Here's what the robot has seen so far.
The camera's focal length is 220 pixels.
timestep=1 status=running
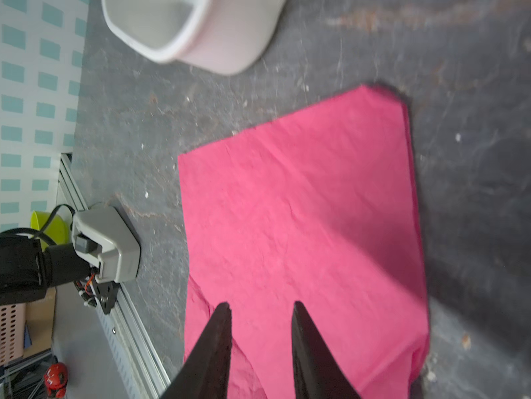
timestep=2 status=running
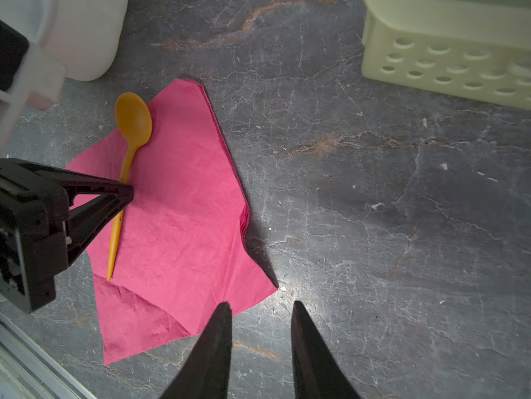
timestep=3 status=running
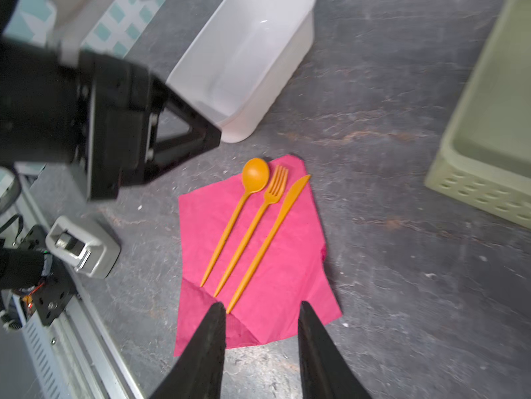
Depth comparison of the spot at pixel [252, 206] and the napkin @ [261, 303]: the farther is the spot at pixel [252, 206].
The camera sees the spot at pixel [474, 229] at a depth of 22.3 centimeters.
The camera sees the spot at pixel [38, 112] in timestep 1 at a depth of 47.1 centimeters.
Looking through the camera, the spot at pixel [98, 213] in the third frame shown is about 40.9 centimeters away.
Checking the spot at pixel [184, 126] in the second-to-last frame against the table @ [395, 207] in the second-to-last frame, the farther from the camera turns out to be the spot at pixel [184, 126] in the second-to-last frame.
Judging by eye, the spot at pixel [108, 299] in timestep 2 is 23.4 centimeters from the camera.
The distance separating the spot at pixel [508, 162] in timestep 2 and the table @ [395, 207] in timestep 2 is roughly 6.6 centimeters.
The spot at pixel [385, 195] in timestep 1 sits 11.9 centimeters from the camera.
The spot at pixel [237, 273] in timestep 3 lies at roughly 28.6 centimeters from the camera.
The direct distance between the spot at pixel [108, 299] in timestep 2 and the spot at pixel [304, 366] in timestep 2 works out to 24.7 centimeters.
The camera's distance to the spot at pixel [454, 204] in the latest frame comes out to 23.4 centimeters.
